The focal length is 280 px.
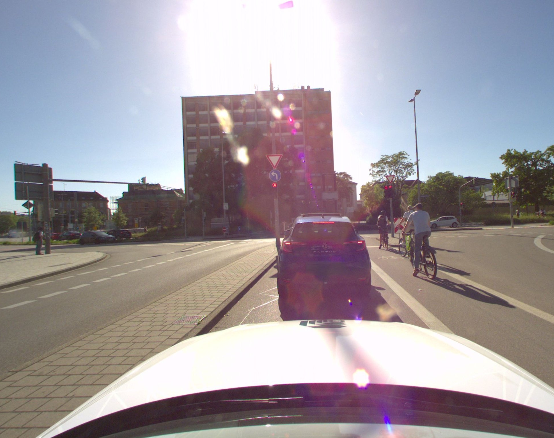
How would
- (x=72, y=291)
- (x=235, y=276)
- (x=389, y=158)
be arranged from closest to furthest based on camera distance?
(x=235, y=276) < (x=72, y=291) < (x=389, y=158)

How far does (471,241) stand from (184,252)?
14.9m

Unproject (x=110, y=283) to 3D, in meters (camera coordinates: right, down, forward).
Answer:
(-4.30, 1.67, 8.15)

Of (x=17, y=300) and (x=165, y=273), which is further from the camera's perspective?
(x=165, y=273)

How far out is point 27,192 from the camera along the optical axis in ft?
70.1

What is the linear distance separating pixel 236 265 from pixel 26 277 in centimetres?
676

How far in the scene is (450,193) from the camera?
37.5m

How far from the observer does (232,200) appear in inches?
1985

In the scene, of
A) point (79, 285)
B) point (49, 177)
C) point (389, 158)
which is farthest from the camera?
point (389, 158)

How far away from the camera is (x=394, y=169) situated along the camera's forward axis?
66023mm

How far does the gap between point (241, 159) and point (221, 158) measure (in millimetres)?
3921

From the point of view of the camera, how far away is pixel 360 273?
4730 mm

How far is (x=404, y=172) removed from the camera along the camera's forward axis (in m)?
67.9

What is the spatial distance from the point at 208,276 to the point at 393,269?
4856 millimetres

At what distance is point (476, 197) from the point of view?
40.1 meters

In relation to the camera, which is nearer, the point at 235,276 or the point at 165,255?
the point at 235,276

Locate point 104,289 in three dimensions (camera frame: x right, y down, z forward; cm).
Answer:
(-404, 165, 739)

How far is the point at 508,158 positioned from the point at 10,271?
187 ft

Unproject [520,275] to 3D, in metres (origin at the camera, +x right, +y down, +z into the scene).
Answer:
(5.88, 1.35, 5.91)

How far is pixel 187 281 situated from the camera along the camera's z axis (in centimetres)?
732

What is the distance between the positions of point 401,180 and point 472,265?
63.8 meters

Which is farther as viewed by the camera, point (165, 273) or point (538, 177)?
point (538, 177)

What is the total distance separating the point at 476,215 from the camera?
40755 mm
